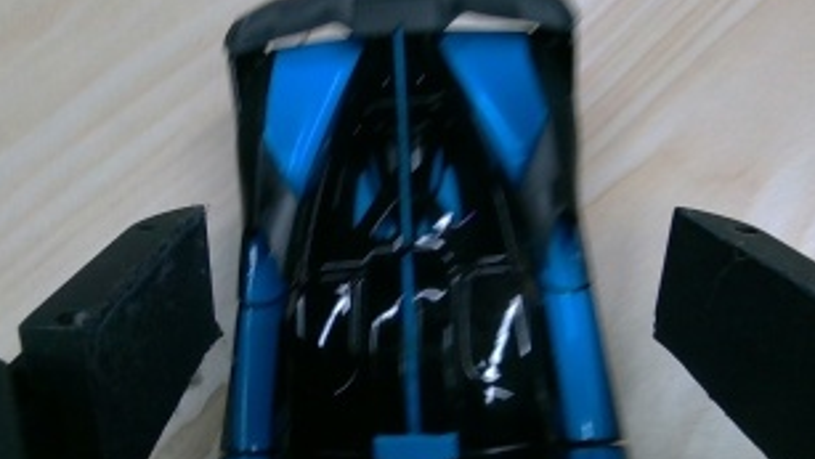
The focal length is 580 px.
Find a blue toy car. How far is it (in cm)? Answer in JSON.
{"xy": [420, 393], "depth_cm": 7.8}
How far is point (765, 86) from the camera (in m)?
0.138
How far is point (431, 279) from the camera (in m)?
0.083
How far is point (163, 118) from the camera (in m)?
0.151
